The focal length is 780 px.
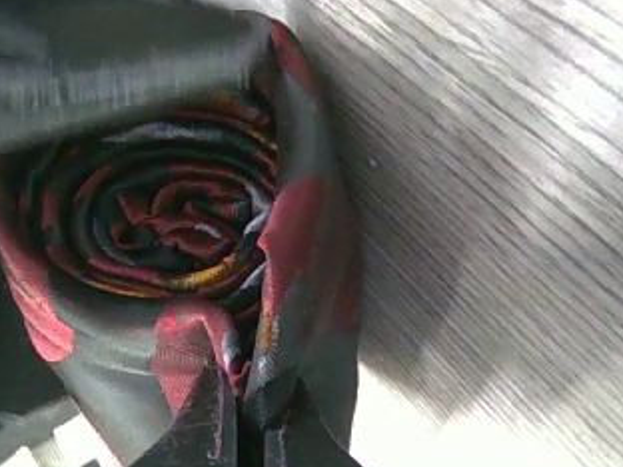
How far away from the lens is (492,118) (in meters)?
0.118

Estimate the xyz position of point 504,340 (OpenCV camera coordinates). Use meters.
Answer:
(0.033, 0.019, 0.137)

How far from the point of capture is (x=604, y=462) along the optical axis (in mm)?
127

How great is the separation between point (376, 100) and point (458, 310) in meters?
0.041

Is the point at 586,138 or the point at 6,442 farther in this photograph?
the point at 6,442

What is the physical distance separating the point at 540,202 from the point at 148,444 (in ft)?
0.290

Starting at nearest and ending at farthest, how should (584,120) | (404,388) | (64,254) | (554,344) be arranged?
(584,120) < (554,344) < (64,254) < (404,388)

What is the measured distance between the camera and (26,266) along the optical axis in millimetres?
144

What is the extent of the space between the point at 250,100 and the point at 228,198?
0.020m

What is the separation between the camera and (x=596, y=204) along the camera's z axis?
108mm

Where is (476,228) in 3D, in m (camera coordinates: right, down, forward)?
(0.027, -0.001, 0.131)

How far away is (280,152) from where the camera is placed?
14.2 centimetres

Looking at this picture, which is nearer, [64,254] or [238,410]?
[238,410]

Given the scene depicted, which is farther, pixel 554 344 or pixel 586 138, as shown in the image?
pixel 554 344

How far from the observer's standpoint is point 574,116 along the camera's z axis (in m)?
0.105

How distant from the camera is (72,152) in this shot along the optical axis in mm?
157

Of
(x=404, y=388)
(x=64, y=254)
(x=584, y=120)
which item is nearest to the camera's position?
(x=584, y=120)

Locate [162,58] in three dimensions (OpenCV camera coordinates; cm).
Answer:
(-2.4, -2.8, 12.8)

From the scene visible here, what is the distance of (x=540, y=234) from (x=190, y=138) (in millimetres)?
74

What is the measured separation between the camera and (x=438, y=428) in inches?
6.68

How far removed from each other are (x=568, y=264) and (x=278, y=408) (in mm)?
49

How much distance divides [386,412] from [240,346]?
6.8 cm

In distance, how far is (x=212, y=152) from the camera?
0.522ft
